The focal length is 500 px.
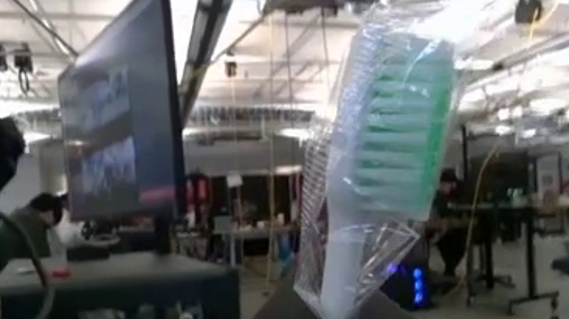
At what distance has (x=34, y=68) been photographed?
4.95 metres

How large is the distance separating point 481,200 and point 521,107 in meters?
1.32

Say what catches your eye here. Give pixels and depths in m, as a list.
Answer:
- wrapped toothbrush (389, 157): 0.086 m

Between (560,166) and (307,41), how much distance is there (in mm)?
2895

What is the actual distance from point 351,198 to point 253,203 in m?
5.62

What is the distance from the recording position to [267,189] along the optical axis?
18.843ft

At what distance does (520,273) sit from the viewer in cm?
500.7

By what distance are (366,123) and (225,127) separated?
217.25 inches

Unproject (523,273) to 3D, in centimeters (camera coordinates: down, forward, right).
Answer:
(114.1, 496.1, 238.7)

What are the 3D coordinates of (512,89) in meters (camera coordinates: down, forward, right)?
(-0.733, 5.394, 2.397)

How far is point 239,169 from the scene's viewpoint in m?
5.64

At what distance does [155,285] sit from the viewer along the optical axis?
1.02m

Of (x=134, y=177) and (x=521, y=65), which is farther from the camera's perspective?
(x=521, y=65)

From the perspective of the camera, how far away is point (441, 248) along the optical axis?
5.27m

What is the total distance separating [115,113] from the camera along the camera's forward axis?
3.571 feet

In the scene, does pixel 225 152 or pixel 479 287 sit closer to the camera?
pixel 479 287

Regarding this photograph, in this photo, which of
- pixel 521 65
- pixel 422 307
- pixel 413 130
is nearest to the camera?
pixel 413 130

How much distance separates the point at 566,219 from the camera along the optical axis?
16.384 feet
